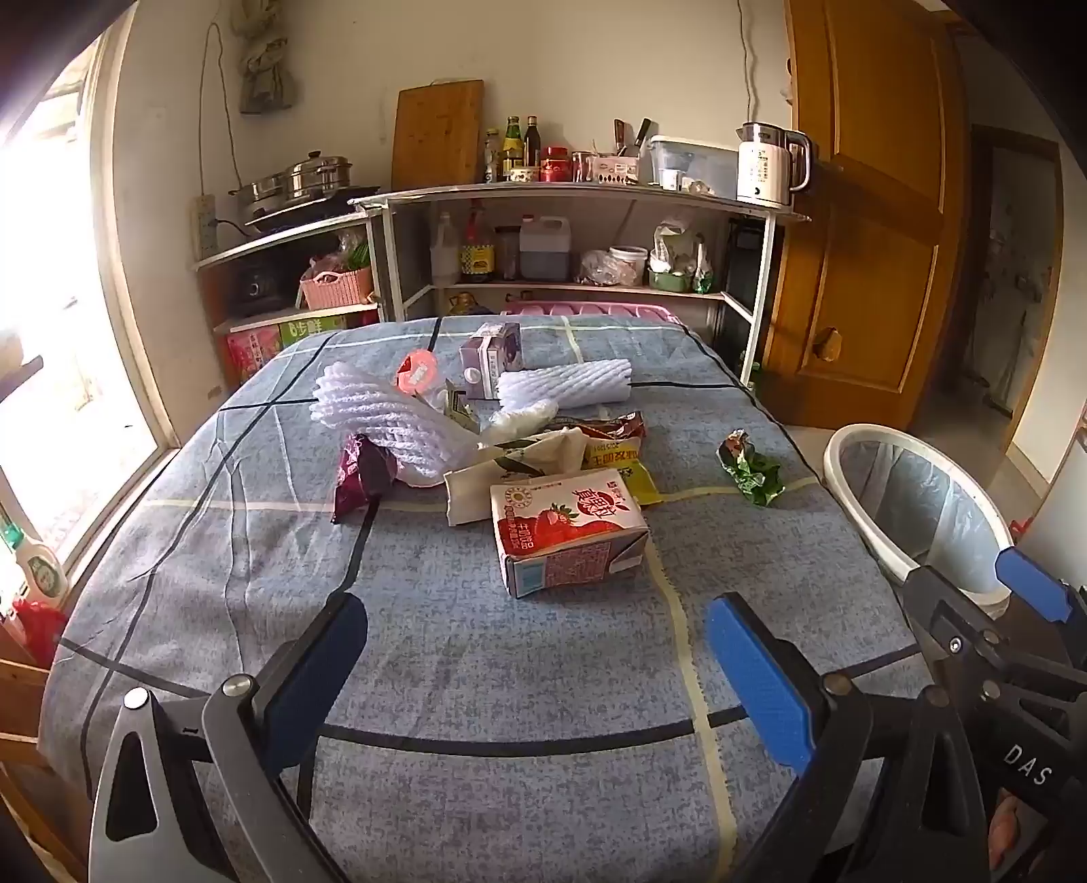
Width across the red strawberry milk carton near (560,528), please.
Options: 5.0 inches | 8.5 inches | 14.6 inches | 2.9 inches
2.9 inches
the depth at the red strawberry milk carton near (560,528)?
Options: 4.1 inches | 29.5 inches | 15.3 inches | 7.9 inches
7.9 inches
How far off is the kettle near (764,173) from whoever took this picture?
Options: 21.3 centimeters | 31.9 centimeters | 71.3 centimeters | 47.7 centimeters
71.3 centimeters
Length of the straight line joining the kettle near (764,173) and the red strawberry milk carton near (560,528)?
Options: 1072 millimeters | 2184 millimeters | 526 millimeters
1072 millimeters
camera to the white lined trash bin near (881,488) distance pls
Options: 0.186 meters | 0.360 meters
0.360 meters
